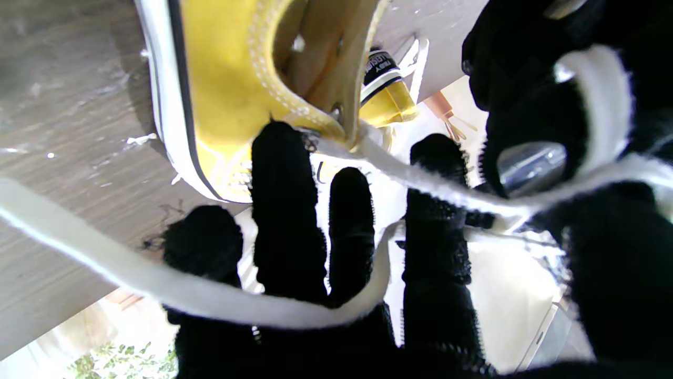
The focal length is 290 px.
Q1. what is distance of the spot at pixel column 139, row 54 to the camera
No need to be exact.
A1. 11 centimetres

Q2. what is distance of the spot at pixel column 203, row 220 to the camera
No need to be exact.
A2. 8 centimetres

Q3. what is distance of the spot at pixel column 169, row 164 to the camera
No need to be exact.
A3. 19 centimetres

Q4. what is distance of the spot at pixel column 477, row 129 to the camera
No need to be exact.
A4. 65 centimetres

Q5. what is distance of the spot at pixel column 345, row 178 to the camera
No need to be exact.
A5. 12 centimetres

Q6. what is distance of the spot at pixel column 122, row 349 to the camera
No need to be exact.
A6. 37 centimetres

